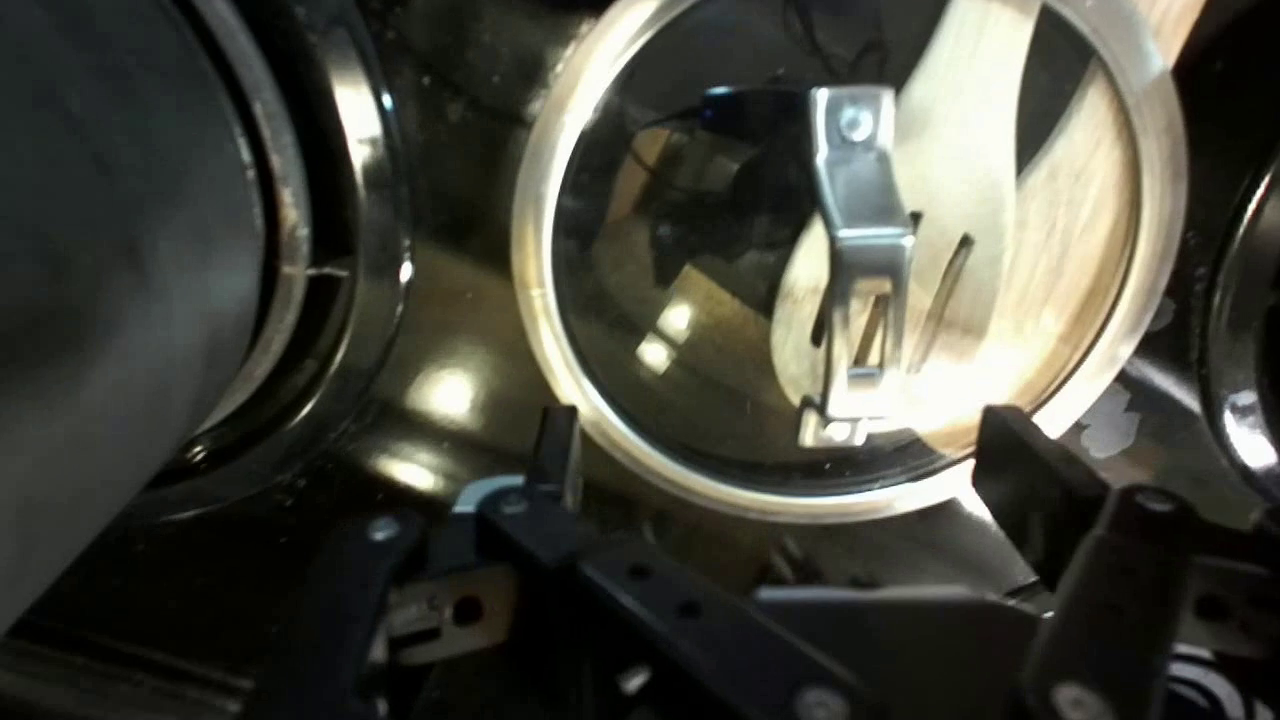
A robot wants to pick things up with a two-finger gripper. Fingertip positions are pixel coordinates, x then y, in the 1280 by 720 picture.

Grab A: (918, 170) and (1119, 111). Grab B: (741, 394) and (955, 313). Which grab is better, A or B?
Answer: B

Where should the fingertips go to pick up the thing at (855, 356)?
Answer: [[759, 248], [920, 240]]

